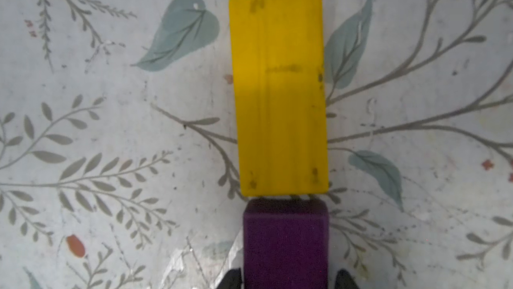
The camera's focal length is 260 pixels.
Operator: If the items were numbered upward starting from the bottom of the picture, which of the yellow block @ (x=280, y=93) or the purple block @ (x=285, y=279) gets the larger number?
Robot: the yellow block
Operator: If the photo is cropped starting at the upper edge, would the yellow block @ (x=280, y=93) be removed before the purple block @ (x=285, y=279)?
Robot: yes
